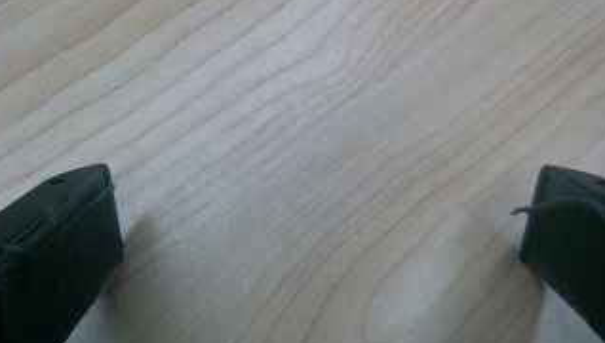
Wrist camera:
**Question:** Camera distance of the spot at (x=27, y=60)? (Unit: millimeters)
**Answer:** Somewhere near 115 millimeters.

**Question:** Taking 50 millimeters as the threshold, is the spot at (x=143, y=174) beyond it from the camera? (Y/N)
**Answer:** Y

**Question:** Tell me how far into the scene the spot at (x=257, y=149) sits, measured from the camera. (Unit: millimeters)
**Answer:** The depth is 105 millimeters.

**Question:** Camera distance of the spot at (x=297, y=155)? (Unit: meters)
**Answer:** I'd say 0.105 meters.

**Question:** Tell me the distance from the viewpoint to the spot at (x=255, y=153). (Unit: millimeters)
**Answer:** Somewhere near 105 millimeters.

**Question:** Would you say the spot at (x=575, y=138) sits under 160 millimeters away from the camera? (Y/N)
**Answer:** Y

